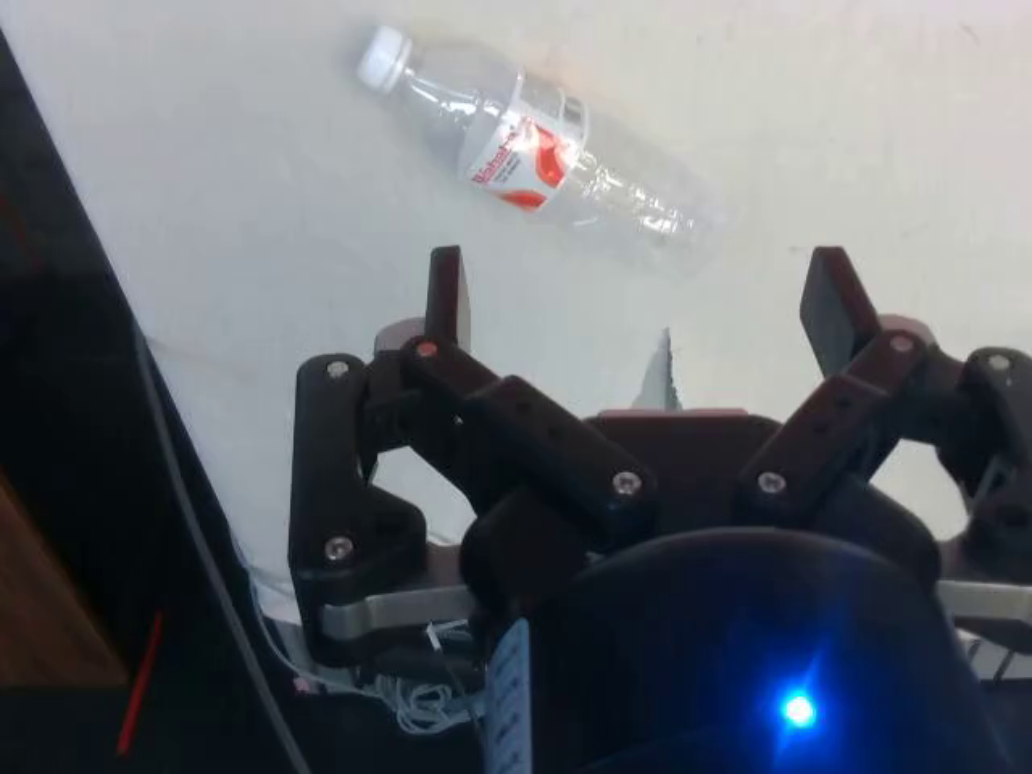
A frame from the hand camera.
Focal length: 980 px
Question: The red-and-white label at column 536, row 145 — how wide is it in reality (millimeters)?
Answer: 45 millimeters

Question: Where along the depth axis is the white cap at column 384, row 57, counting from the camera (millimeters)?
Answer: 553 millimeters

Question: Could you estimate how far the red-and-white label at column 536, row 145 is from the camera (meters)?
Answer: 0.525 meters

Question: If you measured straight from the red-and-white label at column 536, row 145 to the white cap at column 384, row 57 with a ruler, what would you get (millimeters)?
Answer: 105 millimeters

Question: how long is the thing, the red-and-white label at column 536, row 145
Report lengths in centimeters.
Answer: 6.5 centimeters

